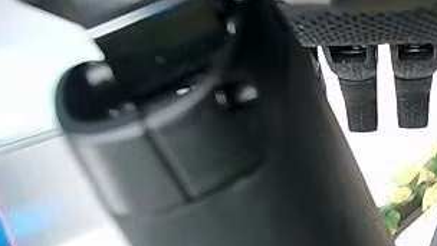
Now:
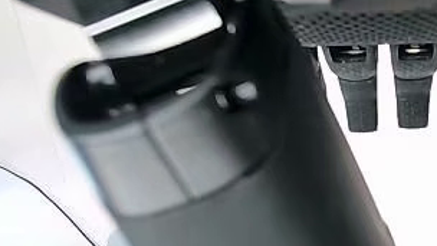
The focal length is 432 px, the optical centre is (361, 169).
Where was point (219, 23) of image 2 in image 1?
moved
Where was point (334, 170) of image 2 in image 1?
on the gripper
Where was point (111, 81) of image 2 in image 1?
on the gripper
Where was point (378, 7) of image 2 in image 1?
on the gripper
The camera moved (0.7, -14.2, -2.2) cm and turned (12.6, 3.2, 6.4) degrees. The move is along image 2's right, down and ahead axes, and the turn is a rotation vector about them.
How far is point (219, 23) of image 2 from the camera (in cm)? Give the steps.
Same point in image 1: it moved, so can't triangulate
Depth by eye ≈ 5.2 cm
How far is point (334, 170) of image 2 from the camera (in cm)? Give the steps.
Same point in image 1: it moves with the camera, so can't triangulate
Depth by eye ≈ 6.1 cm
